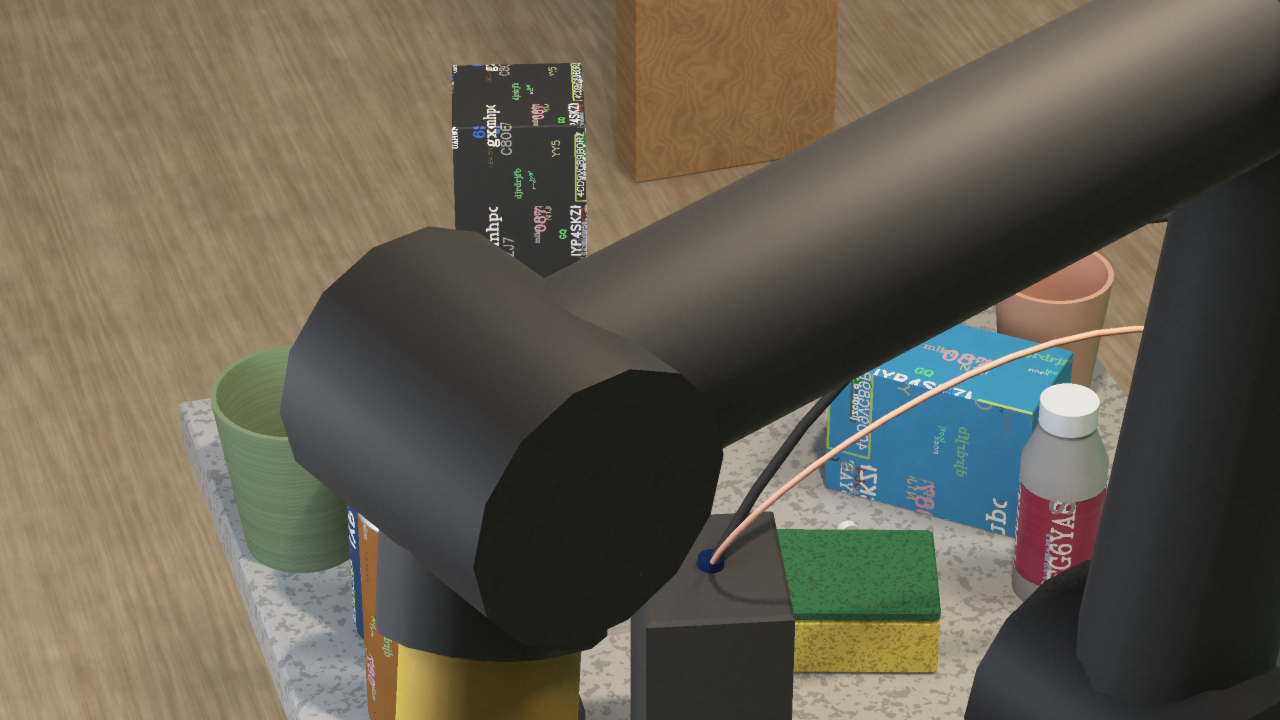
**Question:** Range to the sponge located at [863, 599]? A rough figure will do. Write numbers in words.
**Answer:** six feet

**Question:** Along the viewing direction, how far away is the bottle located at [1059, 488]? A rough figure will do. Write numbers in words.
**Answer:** six feet

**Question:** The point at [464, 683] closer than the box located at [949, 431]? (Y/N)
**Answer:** Y

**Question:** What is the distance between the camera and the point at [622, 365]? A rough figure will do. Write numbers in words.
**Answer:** four feet

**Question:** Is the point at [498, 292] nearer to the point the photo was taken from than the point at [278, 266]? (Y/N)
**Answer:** Y

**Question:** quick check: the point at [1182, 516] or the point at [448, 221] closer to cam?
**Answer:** the point at [1182, 516]

